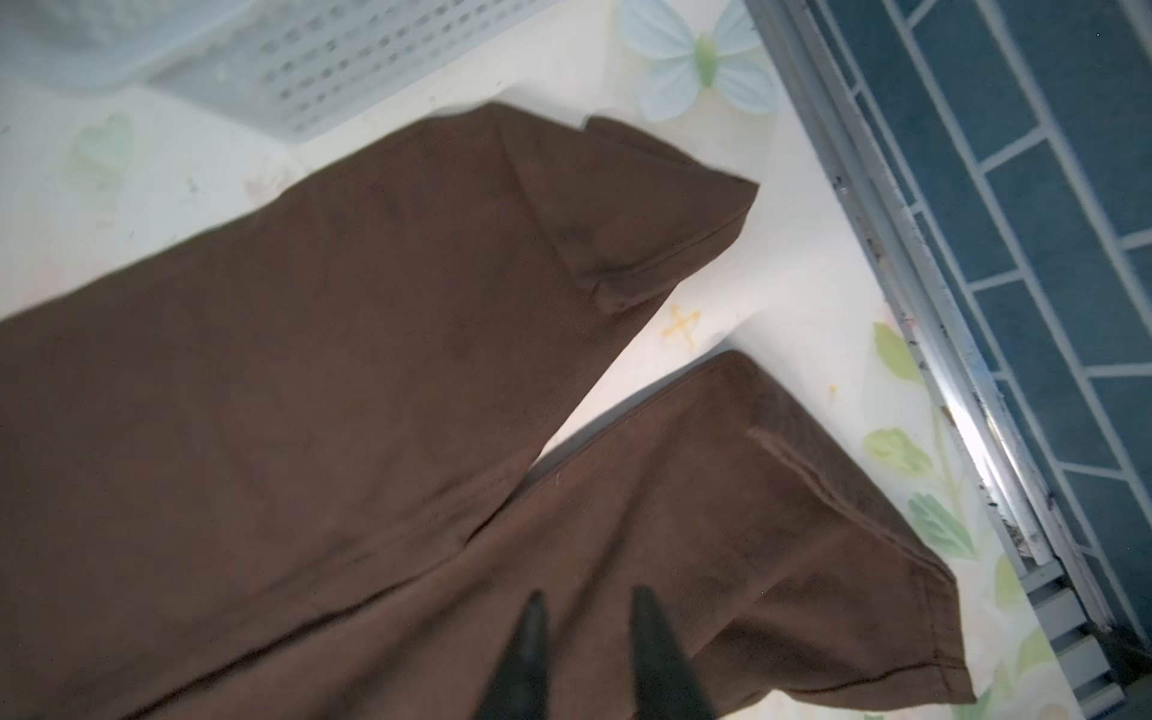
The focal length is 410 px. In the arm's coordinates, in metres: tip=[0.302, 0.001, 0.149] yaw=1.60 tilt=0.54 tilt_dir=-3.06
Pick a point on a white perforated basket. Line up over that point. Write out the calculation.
White perforated basket: pixel (324, 68)
Spot straight below the gripper: (587, 486)
Gap right in the picture ≈ -0.125 m
Gap up in the picture ≈ 0.197 m
Picture right, in the arm's axes = (cos(yaw), sin(yaw)) = (cos(1.60), sin(1.60)) = (-0.029, 1.000)
Picture up, in the arm's axes = (-sin(yaw), cos(yaw)) = (-1.000, -0.029)
Move = gap right × picture right + gap up × picture up = -0.125 × (-0.029, 1.000) + 0.197 × (-1.000, -0.029) = (-0.193, -0.131) m
Target = tip + move = (0.302, 0.001) + (-0.193, -0.131) = (0.109, -0.130) m
Distance to move = √((-0.193)² + (-0.131)²) = 0.233 m
Lined up before the move (within 0.02 m)? 0.233 ≥ 0.02, so no
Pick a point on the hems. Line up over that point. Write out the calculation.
Hems: pixel (654, 263)
Spot straight below the gripper: (587, 486)
Gap right in the picture ≈ 0.041 m
Gap up in the picture ≈ 0.123 m
Picture right, in the arm's axes = (cos(yaw), sin(yaw)) = (cos(1.60), sin(1.60)) = (-0.029, 1.000)
Picture up, in the arm's axes = (-sin(yaw), cos(yaw)) = (-1.000, -0.029)
Move = gap right × picture right + gap up × picture up = 0.041 × (-0.029, 1.000) + 0.123 × (-1.000, -0.029) = (-0.124, 0.037) m
Target = tip + move = (0.302, 0.001) + (-0.124, 0.037) = (0.178, 0.038) m
Distance to move = √((-0.124)² + 0.037²) = 0.129 m
Lined up before the move (within 0.02 m)? 0.129 ≥ 0.02, so no
